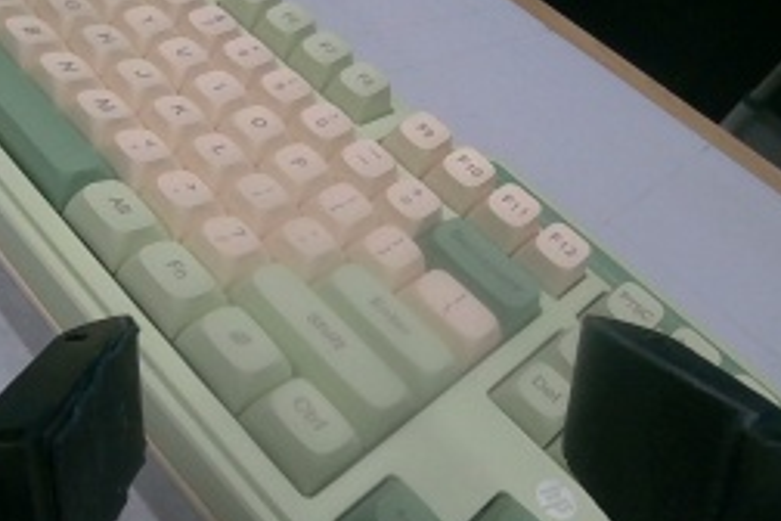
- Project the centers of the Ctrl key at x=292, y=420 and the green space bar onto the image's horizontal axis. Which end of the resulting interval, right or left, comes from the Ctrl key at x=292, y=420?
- Right
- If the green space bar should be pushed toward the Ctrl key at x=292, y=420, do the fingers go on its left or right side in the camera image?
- Left
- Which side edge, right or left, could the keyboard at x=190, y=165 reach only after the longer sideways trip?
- Right
